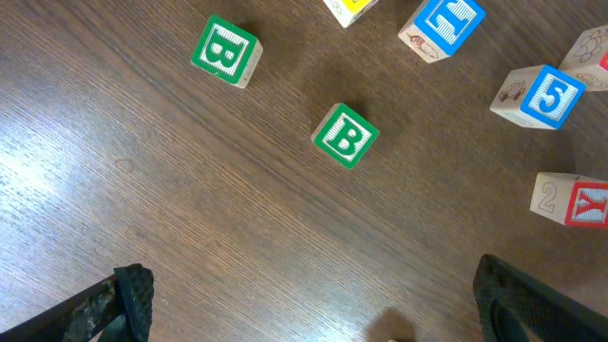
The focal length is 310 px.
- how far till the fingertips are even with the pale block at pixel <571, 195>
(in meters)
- 0.101 m forward.
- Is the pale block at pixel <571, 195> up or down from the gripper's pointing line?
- Move the gripper down.
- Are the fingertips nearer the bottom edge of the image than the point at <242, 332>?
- No.
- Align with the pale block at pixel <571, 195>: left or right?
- Going by the photo, right.
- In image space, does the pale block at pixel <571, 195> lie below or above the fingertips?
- In the 2D image, the pale block at pixel <571, 195> is above the fingertips.
